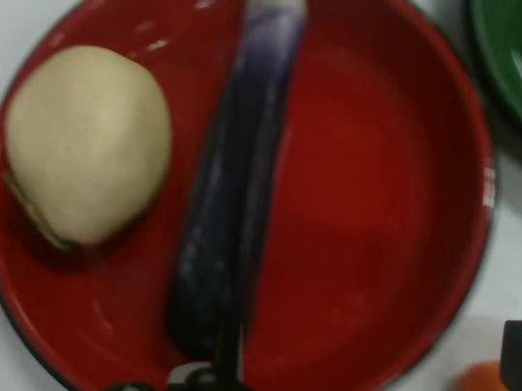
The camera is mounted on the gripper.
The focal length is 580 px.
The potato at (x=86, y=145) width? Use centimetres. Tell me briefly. Edge to edge, the potato at (x=86, y=145) spans 8.5cm.
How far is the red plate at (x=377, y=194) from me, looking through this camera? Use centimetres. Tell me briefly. The distance from the camera to the red plate at (x=377, y=194) is 30.0cm.
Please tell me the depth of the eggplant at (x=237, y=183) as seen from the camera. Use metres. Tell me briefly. The eggplant at (x=237, y=183) has a depth from the camera of 0.267m.
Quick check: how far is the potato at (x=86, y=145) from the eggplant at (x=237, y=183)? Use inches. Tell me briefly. The 3D distance between the potato at (x=86, y=145) and the eggplant at (x=237, y=183) comes to 2.7in.
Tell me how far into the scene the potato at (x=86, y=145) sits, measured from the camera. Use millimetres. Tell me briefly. From where the picture was taken, the potato at (x=86, y=145) is about 257mm away.
